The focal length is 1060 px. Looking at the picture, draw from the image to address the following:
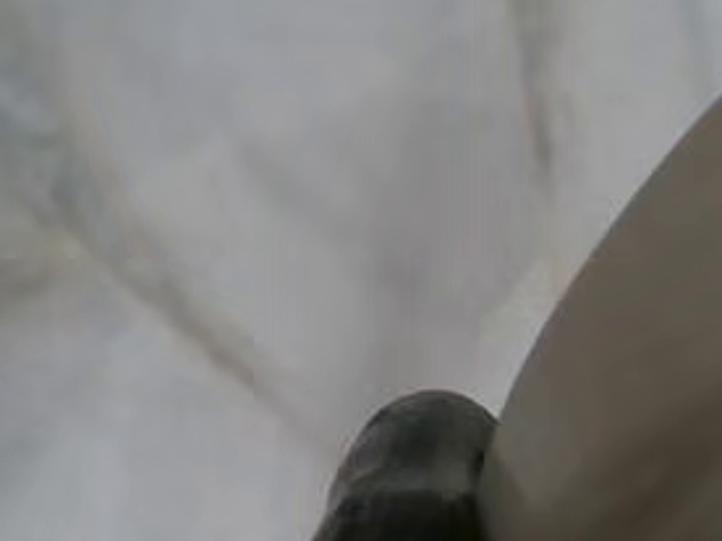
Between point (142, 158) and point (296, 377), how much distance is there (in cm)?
17.1

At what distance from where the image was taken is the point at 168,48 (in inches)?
27.65

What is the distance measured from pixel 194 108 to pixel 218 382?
0.583 feet

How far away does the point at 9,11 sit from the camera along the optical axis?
70.5cm

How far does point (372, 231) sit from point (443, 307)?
0.217 ft

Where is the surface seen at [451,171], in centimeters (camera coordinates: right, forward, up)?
(5.9, 69.0, 6.3)

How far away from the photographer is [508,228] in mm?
682

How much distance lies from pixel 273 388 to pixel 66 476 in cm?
13.5

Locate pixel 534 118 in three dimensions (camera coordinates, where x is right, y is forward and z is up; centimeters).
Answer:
(11.5, 70.0, 9.9)

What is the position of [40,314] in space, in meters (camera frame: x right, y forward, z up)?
(-0.196, 0.661, -0.028)

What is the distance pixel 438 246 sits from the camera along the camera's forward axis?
2.221ft

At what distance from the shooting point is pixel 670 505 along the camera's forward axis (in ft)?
0.202

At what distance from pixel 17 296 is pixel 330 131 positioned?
0.221 m

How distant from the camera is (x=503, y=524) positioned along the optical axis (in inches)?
2.48

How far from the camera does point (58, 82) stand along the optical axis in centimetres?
69.5

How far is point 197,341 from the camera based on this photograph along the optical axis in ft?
2.162

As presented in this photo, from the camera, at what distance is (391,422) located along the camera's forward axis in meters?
0.094

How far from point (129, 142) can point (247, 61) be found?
9.2 cm
